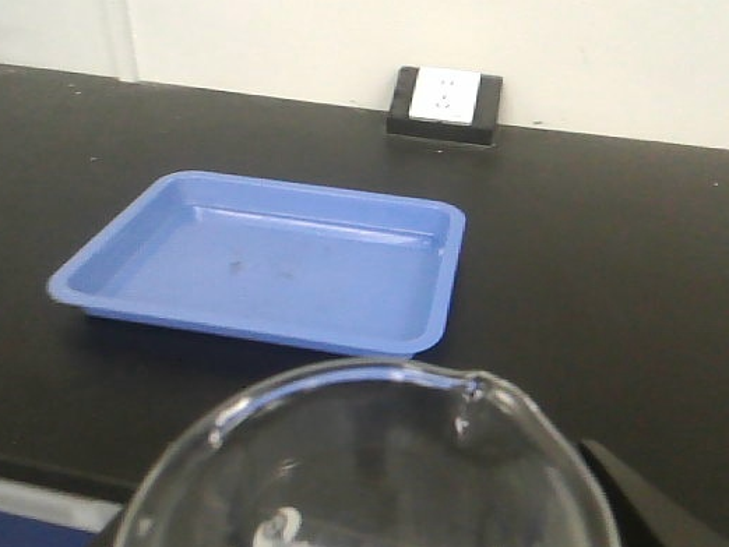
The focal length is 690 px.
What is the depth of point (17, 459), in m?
0.459
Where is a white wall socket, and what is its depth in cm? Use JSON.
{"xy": [446, 94], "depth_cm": 95.5}
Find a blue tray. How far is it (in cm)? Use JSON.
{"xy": [334, 270], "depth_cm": 66.2}
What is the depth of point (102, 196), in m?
0.766
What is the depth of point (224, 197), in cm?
74.5
